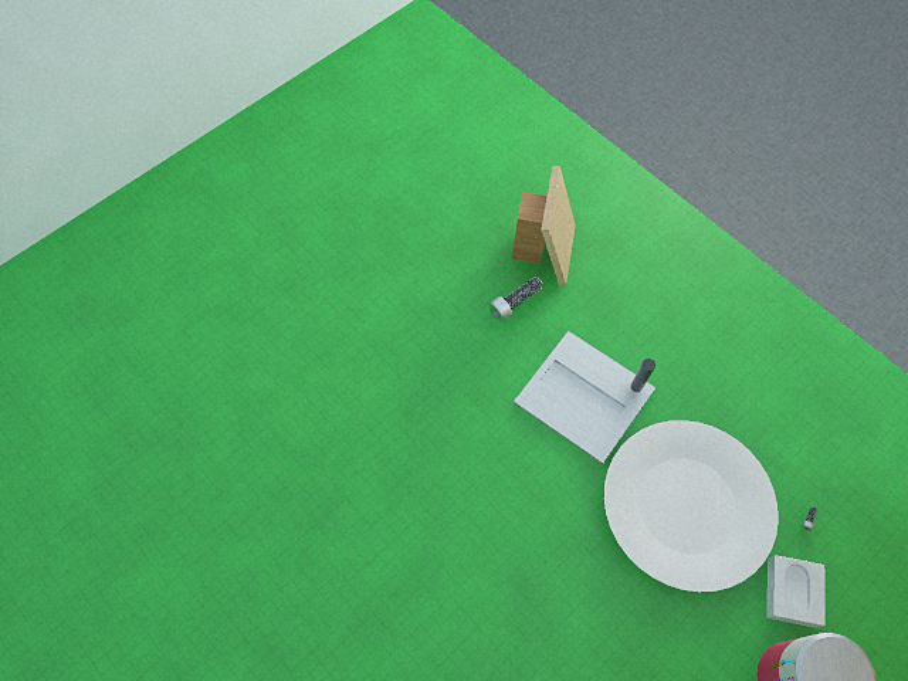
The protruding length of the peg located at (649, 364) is 7cm.
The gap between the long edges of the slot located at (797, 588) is 3cm.
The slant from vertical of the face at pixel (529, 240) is 0 deg.
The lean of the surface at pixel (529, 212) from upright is 90 deg.
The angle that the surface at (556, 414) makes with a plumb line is 90 deg.
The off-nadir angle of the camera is 26 deg.
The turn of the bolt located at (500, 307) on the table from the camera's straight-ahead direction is 51 deg.
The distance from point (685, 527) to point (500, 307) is 34cm.
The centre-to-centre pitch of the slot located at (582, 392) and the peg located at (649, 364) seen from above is 7cm.
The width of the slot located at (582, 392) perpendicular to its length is 3cm.
